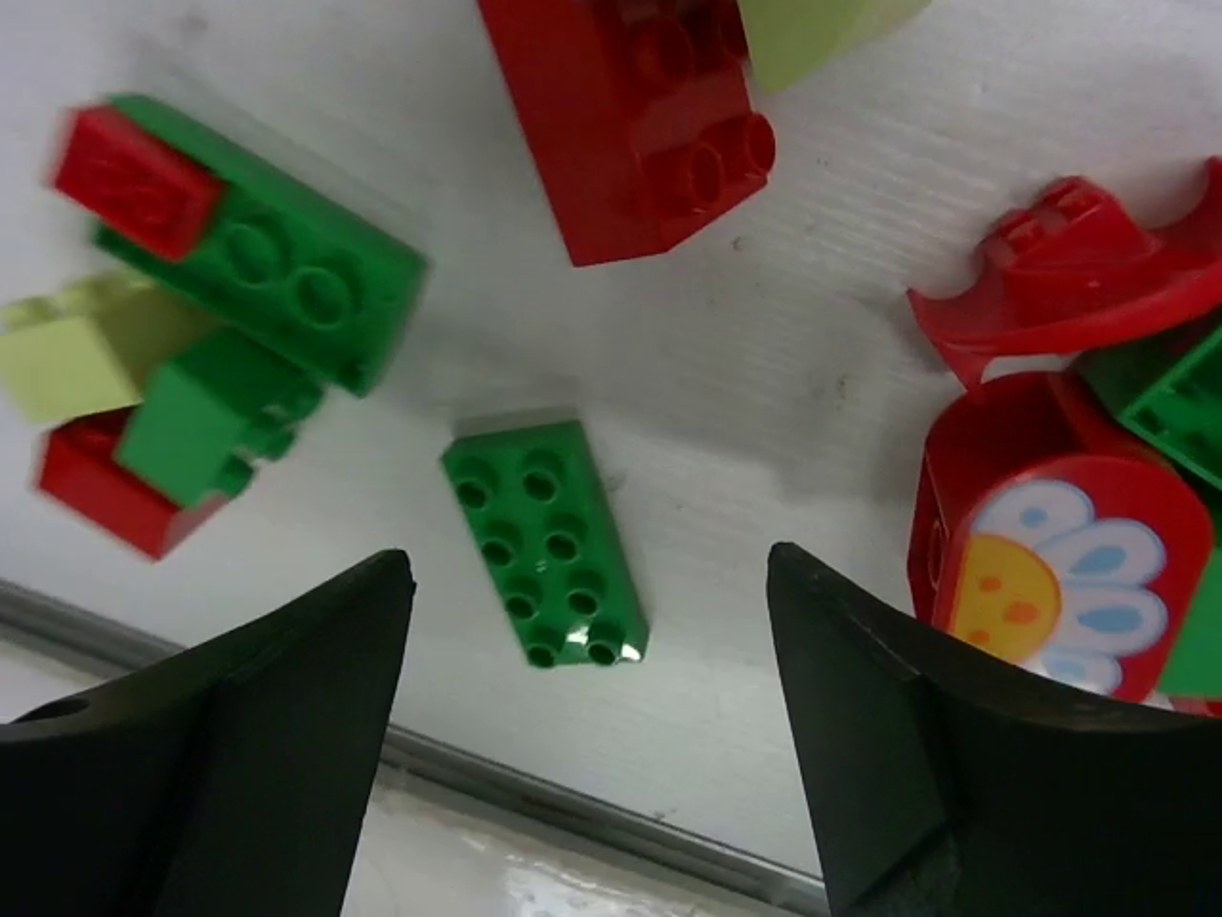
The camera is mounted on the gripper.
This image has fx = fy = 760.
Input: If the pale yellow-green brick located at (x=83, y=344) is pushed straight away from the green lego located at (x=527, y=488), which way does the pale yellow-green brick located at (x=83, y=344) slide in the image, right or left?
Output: Left.
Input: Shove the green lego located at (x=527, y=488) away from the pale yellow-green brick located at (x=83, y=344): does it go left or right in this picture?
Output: Right.
